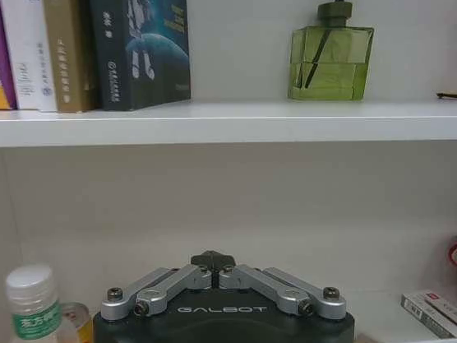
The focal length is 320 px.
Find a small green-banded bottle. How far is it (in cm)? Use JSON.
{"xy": [330, 53], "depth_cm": 41.1}
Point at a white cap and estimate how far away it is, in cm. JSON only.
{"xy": [30, 285], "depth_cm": 27.7}
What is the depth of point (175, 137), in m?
0.22
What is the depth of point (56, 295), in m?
0.30
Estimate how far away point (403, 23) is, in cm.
44.5
